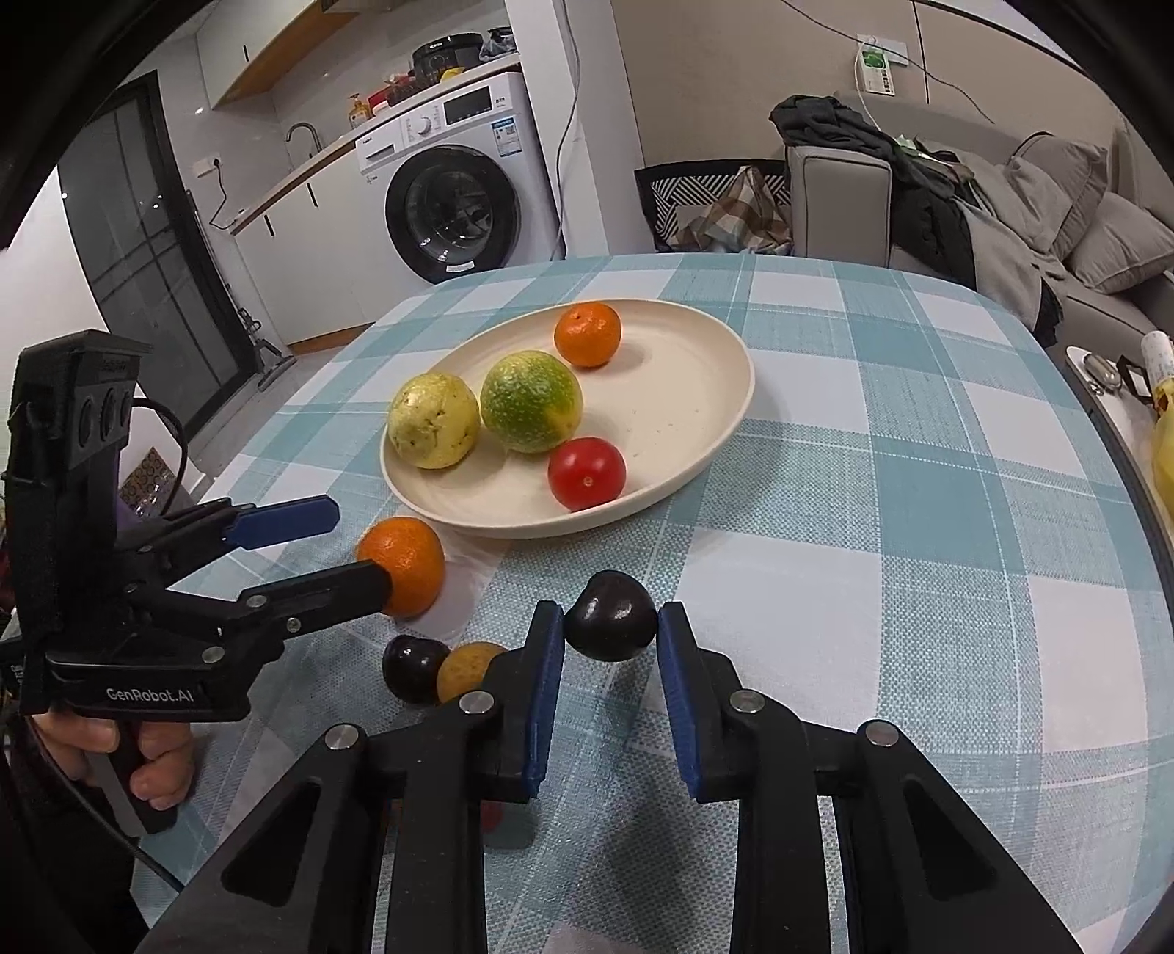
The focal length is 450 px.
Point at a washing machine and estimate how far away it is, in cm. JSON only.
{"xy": [456, 213], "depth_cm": 120.9}
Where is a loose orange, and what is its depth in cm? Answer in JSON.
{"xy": [406, 563], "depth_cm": 15.3}
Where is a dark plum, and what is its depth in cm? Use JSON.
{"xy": [611, 615], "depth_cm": 11.8}
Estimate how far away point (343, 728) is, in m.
0.066
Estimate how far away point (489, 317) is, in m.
0.376
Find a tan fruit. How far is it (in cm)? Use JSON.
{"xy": [470, 670], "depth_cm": 12.5}
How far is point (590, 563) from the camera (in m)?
0.176
